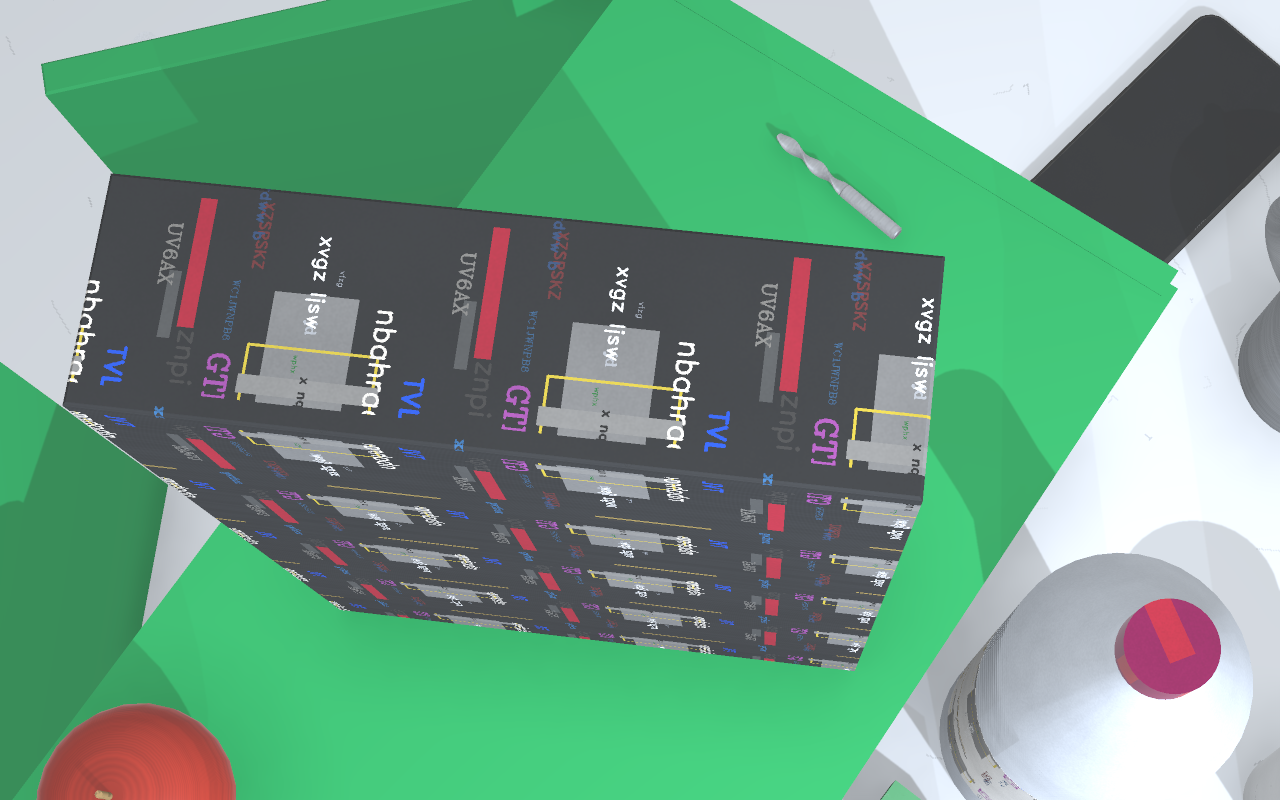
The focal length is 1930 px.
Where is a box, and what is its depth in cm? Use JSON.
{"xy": [523, 410], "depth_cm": 41.2}
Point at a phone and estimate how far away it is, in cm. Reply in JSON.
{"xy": [1175, 140], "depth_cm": 96.5}
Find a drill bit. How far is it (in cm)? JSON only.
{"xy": [842, 188], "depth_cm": 72.7}
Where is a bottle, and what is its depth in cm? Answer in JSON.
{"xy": [1101, 689], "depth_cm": 63.2}
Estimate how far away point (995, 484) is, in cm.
69.8
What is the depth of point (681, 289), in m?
0.42
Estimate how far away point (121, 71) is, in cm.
76.1
